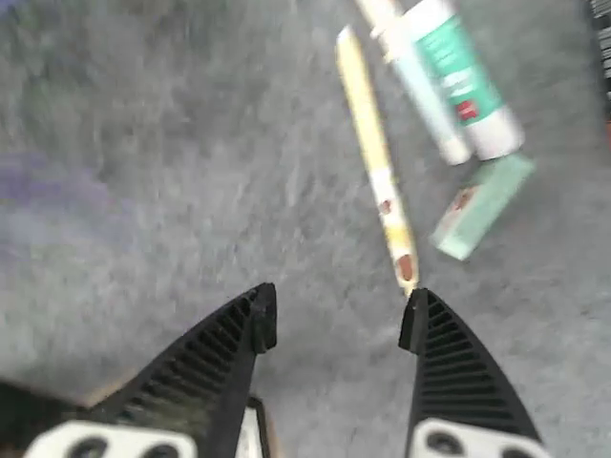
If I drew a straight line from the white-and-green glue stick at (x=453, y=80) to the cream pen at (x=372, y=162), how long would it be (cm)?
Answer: 5.5 cm
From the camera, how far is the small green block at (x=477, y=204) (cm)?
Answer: 22.4 cm
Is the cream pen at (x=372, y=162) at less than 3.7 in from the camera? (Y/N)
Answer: N
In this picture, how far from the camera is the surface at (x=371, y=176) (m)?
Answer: 0.230 m
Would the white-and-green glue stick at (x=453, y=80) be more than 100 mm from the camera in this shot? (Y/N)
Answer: Y
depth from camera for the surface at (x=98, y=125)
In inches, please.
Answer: 8.6 in
